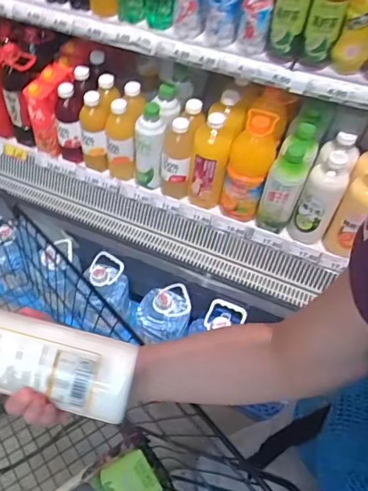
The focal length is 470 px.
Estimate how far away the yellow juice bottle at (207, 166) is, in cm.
116.7
